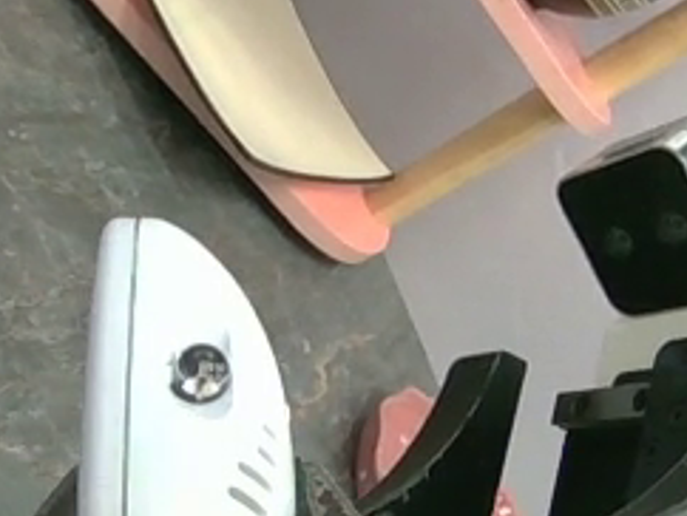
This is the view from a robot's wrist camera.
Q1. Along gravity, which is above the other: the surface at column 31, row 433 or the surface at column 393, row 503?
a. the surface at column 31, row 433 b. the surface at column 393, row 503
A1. b

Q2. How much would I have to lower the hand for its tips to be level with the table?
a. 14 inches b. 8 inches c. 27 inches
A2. b

